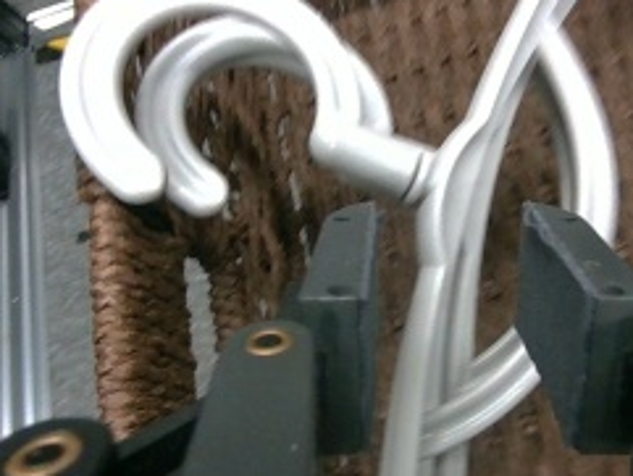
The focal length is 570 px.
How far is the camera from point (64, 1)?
1286 mm

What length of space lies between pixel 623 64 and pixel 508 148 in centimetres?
5.8

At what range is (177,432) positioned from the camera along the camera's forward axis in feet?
0.229

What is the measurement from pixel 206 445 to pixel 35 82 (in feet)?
4.393

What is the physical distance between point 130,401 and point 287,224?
0.116 metres

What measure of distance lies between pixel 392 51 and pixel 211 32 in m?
0.112

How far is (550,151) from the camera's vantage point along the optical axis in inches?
8.15

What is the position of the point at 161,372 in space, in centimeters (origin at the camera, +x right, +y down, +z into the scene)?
(-3.1, 2.7, 12.3)

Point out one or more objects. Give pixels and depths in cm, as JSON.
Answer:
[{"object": "hooks", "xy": [203, 64], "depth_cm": 14.8}]

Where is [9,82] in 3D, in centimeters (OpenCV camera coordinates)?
(-60.9, -31.4, 123.3)

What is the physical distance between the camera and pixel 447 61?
23.0 cm

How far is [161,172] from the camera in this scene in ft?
0.410

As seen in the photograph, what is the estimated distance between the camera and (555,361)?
8.3 cm

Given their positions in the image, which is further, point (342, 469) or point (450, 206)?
point (342, 469)

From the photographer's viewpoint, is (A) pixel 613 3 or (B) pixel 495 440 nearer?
(B) pixel 495 440

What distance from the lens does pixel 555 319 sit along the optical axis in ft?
0.272

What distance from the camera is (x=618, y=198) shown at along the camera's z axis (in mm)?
192

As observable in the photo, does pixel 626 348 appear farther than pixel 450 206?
No
